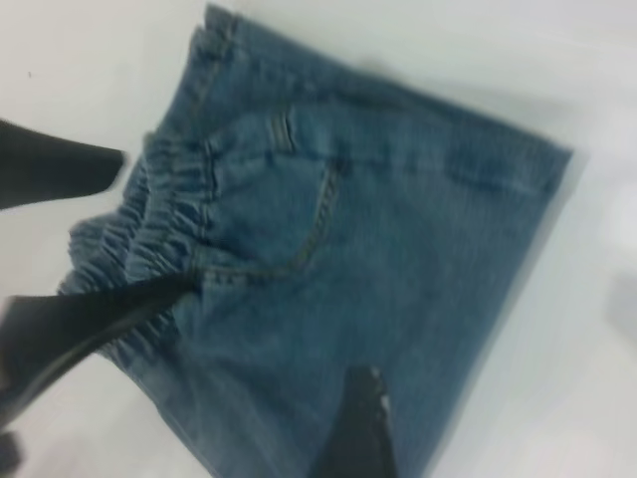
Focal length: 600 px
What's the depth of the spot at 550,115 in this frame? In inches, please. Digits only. 10.9
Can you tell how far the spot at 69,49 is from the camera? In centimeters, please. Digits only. 49.6
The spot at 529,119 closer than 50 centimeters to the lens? yes
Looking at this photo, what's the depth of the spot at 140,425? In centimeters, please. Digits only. 44.4
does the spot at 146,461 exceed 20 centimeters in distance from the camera yes
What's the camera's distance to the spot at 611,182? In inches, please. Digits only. 10.3
